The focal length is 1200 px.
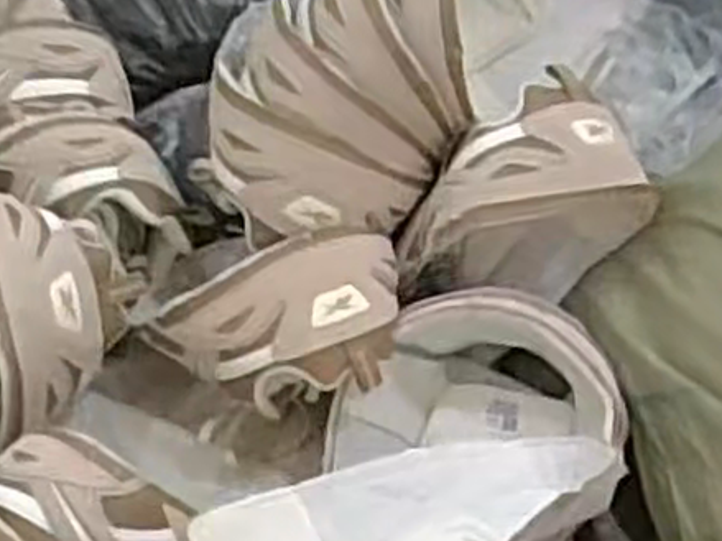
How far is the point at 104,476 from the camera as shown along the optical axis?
664 millimetres

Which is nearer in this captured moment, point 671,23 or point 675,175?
point 675,175

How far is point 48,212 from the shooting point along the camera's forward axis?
0.777m

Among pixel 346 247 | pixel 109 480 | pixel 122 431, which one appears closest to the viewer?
pixel 109 480

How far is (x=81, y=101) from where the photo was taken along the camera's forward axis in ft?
2.727

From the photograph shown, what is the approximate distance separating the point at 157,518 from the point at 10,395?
14.8 cm

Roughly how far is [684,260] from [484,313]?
0.136 metres

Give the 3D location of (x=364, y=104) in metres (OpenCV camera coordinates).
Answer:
(0.001, -0.102, 0.746)

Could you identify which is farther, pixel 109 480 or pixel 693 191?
pixel 693 191

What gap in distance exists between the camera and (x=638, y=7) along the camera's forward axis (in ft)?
3.147

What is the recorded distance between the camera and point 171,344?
2.557ft

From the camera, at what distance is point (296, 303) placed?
2.361 ft

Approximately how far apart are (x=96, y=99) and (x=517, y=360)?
34.6 cm

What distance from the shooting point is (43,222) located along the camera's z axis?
0.767 meters

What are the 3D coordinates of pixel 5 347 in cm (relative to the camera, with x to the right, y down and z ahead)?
(-22.3, 4.8, 73.7)

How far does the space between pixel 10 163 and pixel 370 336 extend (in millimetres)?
274

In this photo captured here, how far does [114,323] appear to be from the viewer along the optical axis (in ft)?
2.558

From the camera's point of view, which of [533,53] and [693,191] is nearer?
[693,191]

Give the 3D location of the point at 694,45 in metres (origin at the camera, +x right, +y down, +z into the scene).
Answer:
(0.250, -0.169, 0.927)

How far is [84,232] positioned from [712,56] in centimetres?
48.1

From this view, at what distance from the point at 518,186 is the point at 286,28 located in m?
0.174

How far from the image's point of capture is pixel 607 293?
799 millimetres

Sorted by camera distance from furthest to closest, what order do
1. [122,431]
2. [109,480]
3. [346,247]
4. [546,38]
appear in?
[546,38], [122,431], [346,247], [109,480]
